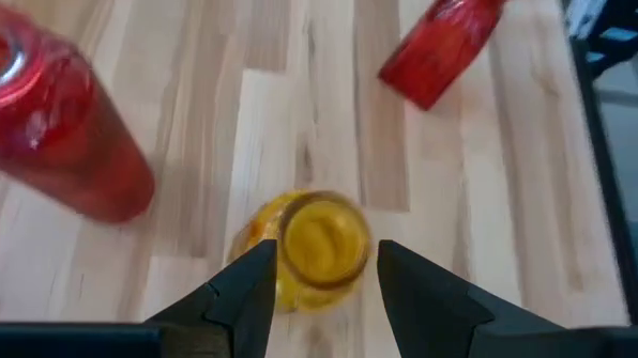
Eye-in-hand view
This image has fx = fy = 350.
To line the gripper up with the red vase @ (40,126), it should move 3.6 inches to the left and 1.5 inches up.
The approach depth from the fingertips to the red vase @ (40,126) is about 0.4 inches.
